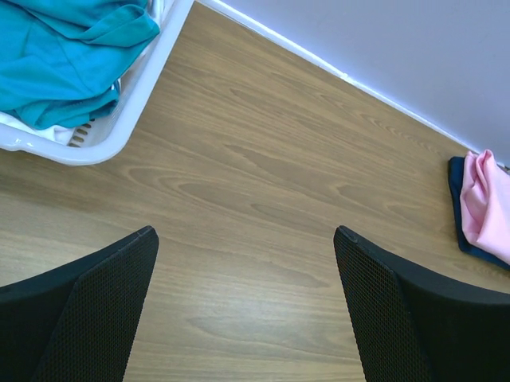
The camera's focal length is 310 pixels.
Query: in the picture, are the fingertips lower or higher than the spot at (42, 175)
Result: lower
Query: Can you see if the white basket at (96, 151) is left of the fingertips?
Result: yes
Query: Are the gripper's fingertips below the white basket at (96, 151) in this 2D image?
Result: yes
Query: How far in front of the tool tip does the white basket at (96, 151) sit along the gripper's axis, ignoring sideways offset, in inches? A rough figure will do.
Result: 4
